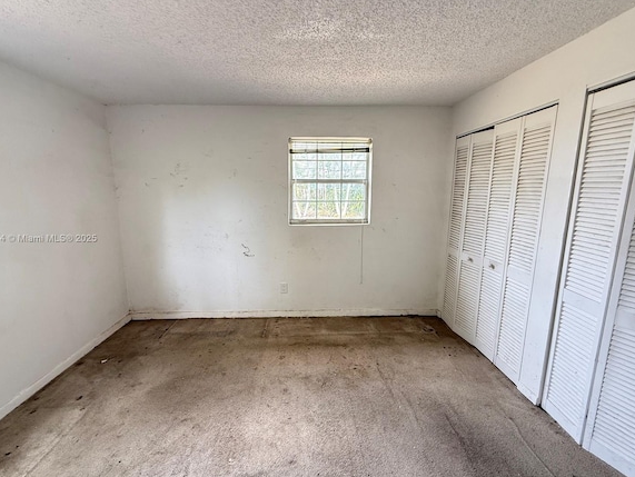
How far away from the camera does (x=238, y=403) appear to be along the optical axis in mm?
1929

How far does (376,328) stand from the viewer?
2982mm

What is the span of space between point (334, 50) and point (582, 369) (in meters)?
2.31

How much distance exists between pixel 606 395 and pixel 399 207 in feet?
6.73

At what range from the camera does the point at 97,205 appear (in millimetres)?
2621

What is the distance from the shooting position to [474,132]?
261cm

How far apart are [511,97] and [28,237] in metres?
3.60

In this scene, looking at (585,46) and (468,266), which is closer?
(585,46)

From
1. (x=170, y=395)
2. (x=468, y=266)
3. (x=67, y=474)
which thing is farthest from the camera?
(x=468, y=266)

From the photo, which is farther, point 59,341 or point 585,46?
point 59,341

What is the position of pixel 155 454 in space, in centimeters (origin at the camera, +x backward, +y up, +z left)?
(-154, -119, 89)

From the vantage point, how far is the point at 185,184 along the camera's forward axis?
293 cm

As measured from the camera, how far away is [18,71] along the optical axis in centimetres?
187

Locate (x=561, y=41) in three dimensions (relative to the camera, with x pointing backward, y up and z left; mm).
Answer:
(-1649, 1117, -1380)

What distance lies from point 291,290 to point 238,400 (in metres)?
1.37

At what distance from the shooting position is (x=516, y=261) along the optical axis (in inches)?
82.8

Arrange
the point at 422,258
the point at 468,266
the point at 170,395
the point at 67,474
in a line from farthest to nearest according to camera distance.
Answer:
the point at 422,258 > the point at 468,266 > the point at 170,395 > the point at 67,474

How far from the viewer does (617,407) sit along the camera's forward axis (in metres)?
1.46

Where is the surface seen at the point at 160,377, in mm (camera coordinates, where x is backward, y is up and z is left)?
(-2183, -1085, 1225)

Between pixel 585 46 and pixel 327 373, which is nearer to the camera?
pixel 585 46

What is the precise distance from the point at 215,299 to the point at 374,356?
1795mm

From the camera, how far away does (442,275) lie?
3.18m

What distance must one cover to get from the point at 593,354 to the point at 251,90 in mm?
2894
